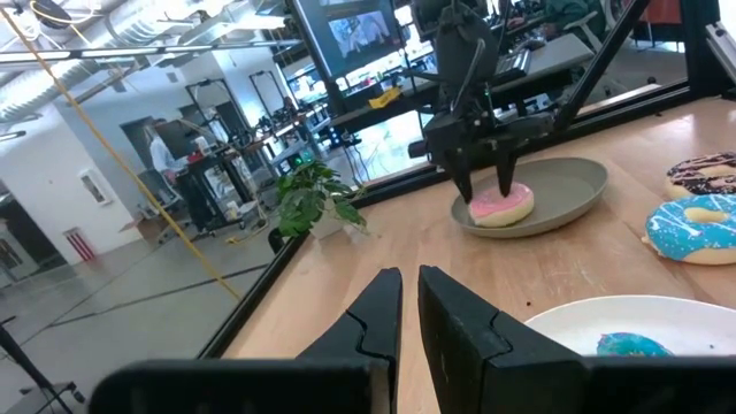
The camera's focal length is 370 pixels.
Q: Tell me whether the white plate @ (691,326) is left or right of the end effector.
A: right
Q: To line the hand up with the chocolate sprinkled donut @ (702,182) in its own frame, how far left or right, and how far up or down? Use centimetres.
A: 30 right / 4 down
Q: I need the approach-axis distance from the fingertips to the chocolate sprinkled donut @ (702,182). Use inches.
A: 10
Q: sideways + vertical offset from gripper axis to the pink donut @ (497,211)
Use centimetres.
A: 14 right / 10 down
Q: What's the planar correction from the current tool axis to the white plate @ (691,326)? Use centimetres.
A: 20 right / 10 down
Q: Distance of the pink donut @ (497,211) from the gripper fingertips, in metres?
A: 0.38
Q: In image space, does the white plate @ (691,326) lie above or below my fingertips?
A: below
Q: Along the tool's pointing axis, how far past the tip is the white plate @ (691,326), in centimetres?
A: 11
